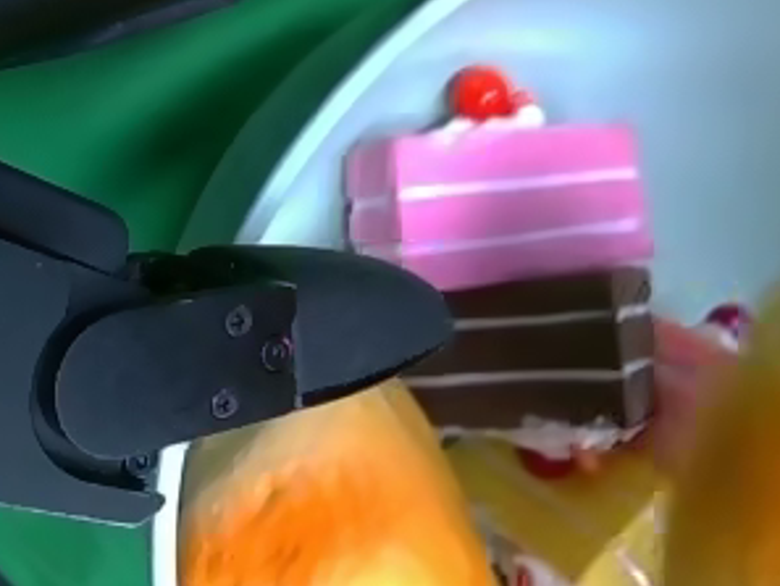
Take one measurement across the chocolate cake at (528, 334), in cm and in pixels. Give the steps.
True size ≈ 3.1 cm
Endpoints: (525, 279), (533, 423)
Size in pixels = sqrt((533 - 525)^2 + (423 - 279)^2) = 144 px
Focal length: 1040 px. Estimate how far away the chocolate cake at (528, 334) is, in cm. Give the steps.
Depth = focal length * true size / size in pixels = 1040 * 3.1 / 144 = 22.4 cm
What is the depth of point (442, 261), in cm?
22.6
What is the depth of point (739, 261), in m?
0.26
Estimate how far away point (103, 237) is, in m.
0.12
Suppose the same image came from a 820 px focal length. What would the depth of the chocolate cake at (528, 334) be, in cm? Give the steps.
Depth = focal length * true size / size in pixels = 820 * 3.1 / 144 = 17.7 cm
